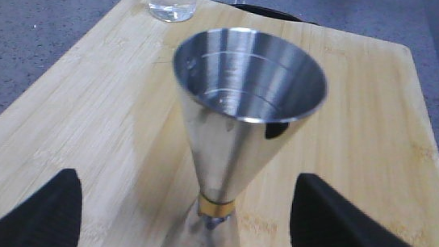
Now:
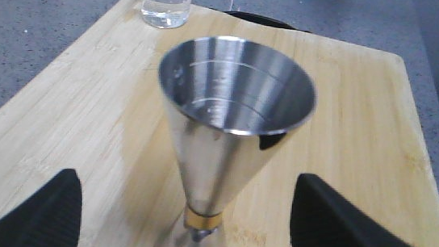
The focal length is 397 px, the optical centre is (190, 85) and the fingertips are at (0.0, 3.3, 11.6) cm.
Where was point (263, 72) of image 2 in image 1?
[274, 62]
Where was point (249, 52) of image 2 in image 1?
[261, 43]
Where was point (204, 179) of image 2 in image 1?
[217, 167]
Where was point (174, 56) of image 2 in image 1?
[188, 47]
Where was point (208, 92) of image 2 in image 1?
[220, 83]
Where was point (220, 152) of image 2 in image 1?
[233, 140]
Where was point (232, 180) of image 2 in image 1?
[244, 168]
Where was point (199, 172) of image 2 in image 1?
[213, 160]
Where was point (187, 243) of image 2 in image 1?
[201, 230]
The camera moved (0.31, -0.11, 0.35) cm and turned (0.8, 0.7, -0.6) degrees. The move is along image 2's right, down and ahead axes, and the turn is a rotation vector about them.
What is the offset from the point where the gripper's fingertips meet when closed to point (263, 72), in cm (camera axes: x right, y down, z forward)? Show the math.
Same point in image 1: (274, 62)
Lens distortion: small
Corrected for the turn = (274, 62) rotated by (-0.8, -0.7, 0.6) degrees = (269, 68)
Shift in x = 269 - 263 = 6 px, too small to triangulate
Depth: about 13.6 cm
Right of the camera = (x - centre x) * depth / focal length = (263 - 190) * 13.6 / 397 = 2.5 cm
Down from the camera = (y - centre y) * depth / focal length = (72 - 85) * 13.6 / 397 = -0.4 cm
From the fingertips = (right, down, depth) - fingertips = (2.5, -0.4, 13.6) - (0.0, 3.3, 11.6) = (2.5, -3.7, 2.0) cm
Would the fingertips close on that exact spot? no
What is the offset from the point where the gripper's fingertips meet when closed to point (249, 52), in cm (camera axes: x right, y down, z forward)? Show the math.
Same point in image 1: (261, 43)
Lens distortion: small
Corrected for the turn = (261, 43) rotated by (-0.8, -0.7, 0.6) degrees = (256, 49)
Shift in x = 256 - 249 = 7 px, too small to triangulate
Depth: about 13.6 cm
Right of the camera = (x - centre x) * depth / focal length = (249 - 190) * 13.6 / 397 = 2.0 cm
Down from the camera = (y - centre y) * depth / focal length = (52 - 85) * 13.6 / 397 = -1.1 cm
From the fingertips = (right, down, depth) - fingertips = (2.0, -1.1, 13.6) - (0.0, 3.3, 11.6) = (2.0, -4.4, 2.0) cm
Would the fingertips close on that exact spot? no
